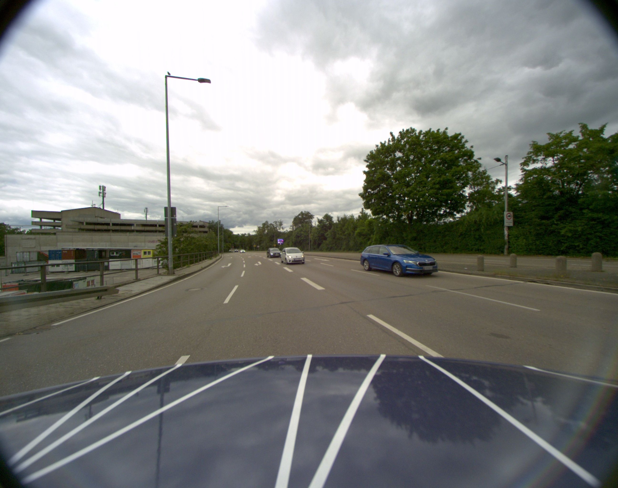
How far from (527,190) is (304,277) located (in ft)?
66.7

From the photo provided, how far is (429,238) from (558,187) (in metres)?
11.6

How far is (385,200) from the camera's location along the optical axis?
28235 mm

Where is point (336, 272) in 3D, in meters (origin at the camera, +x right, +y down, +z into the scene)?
(1.57, 1.56, 13.11)

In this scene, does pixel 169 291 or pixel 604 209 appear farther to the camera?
pixel 604 209

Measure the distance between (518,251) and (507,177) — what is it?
6296 mm

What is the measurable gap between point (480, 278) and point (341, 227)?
3708cm

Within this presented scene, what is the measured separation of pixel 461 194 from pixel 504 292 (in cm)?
2175

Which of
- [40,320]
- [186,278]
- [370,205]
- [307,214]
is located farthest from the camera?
[307,214]

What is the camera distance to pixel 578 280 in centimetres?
746

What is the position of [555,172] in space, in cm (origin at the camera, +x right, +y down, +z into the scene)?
(1780, -533, 1574)

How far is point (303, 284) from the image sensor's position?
9.34m

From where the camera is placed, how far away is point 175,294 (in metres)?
8.33

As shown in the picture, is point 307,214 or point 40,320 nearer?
point 40,320

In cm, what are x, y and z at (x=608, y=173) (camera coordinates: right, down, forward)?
(1860, -455, 1352)

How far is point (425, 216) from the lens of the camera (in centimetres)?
2708

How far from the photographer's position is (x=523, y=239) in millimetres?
17563

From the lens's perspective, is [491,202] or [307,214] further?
[307,214]

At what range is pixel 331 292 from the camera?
7522 mm

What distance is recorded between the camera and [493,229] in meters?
19.6

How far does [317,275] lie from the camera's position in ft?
39.7

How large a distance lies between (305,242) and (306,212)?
12782 mm

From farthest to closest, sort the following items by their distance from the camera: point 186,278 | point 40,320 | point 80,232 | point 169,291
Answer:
1. point 80,232
2. point 186,278
3. point 169,291
4. point 40,320
